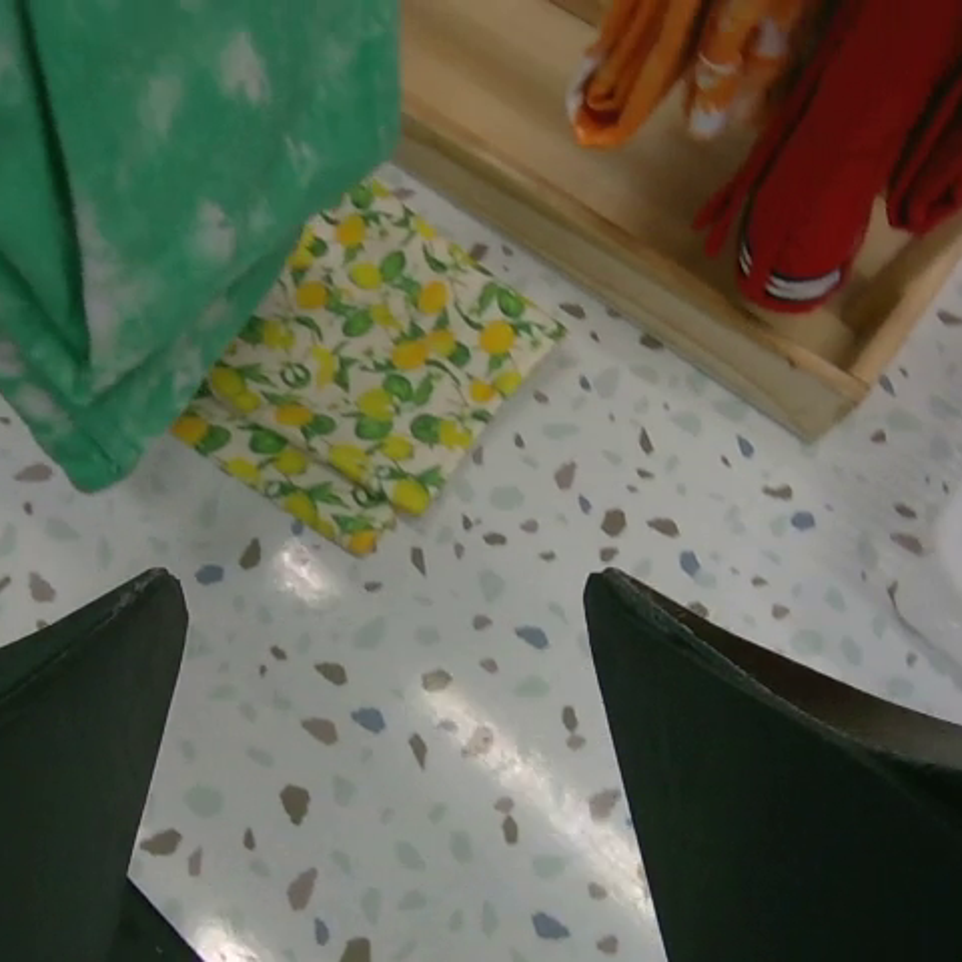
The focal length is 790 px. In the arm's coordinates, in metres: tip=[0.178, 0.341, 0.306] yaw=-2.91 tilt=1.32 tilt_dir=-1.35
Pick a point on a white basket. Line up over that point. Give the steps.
White basket: at (958, 592)
Spot straight below the gripper: (376, 766)
Error right in the picture: about 0.270 m
Error up in the picture: about 0.066 m
Picture right, in the arm's axes = (cos(yaw), sin(yaw)) = (cos(-2.91), sin(-2.91)) = (-0.973, -0.230)
Picture up, in the arm's axes = (-sin(yaw), cos(yaw)) = (0.230, -0.973)
Move = error right * picture right + error up * picture up = 0.270 * (-0.973, -0.230) + 0.066 * (0.230, -0.973) = (-0.248, -0.126) m
New position = tip + move = (0.178, 0.341) + (-0.248, -0.126) = (-0.070, 0.215) m
Distance to move = sqrt((-0.248)^2 + (-0.126)^2) = 0.278 m
Lined up before the move (within 0.02 m)? 0.278 >= 0.02, so no
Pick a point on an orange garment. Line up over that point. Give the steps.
Orange garment: at (638, 59)
Spot straight below the gripper: (376, 766)
Error right in the picture: about 0.129 m
Error up in the picture: about 0.317 m
Picture right, in the arm's axes = (cos(yaw), sin(yaw)) = (cos(-2.91), sin(-2.91)) = (-0.973, -0.230)
Picture up, in the arm's axes = (-sin(yaw), cos(yaw)) = (0.230, -0.973)
Move = error right * picture right + error up * picture up = 0.129 * (-0.973, -0.230) + 0.317 * (0.230, -0.973) = (-0.053, -0.338) m
New position = tip + move = (0.178, 0.341) + (-0.053, -0.338) = (0.125, 0.003) m
Distance to move = sqrt((-0.053)^2 + (-0.338)^2) = 0.342 m
Lined up before the move (within 0.02 m)? 0.342 >= 0.02, so no
